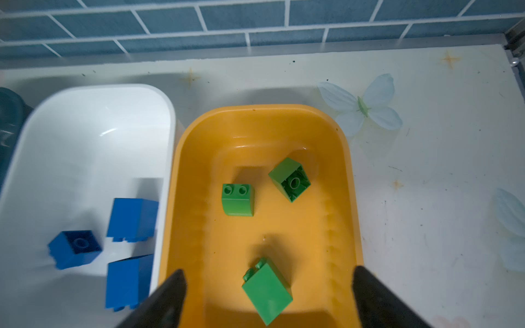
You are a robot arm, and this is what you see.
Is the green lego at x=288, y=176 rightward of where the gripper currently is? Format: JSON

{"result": true}

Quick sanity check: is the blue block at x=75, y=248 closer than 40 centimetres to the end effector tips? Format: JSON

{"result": true}

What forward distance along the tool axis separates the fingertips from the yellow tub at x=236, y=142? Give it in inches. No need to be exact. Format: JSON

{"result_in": 6}

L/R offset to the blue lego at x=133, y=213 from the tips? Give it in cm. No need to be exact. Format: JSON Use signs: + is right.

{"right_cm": -14}

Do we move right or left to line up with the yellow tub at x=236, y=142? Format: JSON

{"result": "left"}

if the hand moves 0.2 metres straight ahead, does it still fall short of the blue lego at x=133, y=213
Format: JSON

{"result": false}

